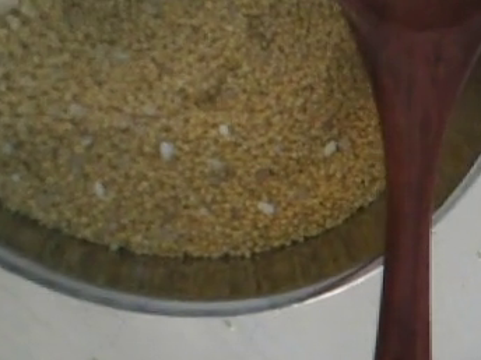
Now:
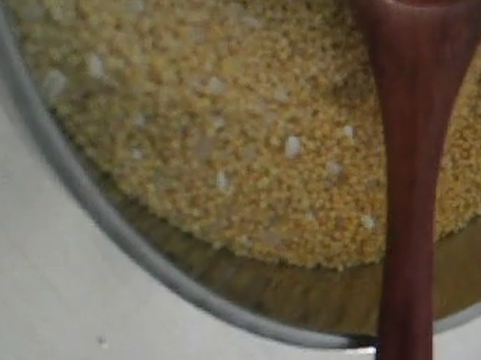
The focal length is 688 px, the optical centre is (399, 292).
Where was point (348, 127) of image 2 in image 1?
[223, 126]
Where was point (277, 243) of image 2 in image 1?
[176, 238]
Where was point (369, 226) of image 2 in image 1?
[269, 212]
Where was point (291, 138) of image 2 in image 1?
[163, 144]
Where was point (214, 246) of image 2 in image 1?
[111, 247]
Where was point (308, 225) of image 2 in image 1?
[203, 218]
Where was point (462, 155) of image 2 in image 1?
[359, 135]
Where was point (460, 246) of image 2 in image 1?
[369, 218]
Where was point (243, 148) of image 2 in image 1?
[117, 159]
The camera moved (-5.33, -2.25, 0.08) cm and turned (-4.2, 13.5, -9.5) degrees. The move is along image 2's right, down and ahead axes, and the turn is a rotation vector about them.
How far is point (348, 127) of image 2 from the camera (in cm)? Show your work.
In image 1: (223, 126)
Lens distortion: small
Corrected for the turn = (223, 126) rotated by (4.2, -13.5, 9.5) degrees = (69, 9)
Disparity in x = 69 − 348 = -279 px
Pixels from centre = 69 − 399 = -330 px
Depth = (focal length × move right − pixels from centre × move ahead) ÷ disparity = (688 × (-5.33) − (-330) × 0.08) ÷ (-279) = (-3667.04 − (-26.4)) ÷ (-279) = -3640.64 ÷ (-279) = 13.0 cm
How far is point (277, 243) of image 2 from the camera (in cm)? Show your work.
In image 1: (176, 238)
Lens distortion: small
Corrected for the turn = (176, 238) rotated by (4.2, -13.5, 9.5) degrees = (-6, 122)
Disparity in x = -6 − 277 = -283 px
Pixels from centre = -6 − 399 = -405 px
Depth = (focal length × move right − pixels from centre × move ahead) ÷ disparity = (688 × (-5.33) − (-405) × 0.08) ÷ (-283) = (-3667.04 − (-32.4)) ÷ (-283) = -3634.64 ÷ (-283) = 12.8 cm
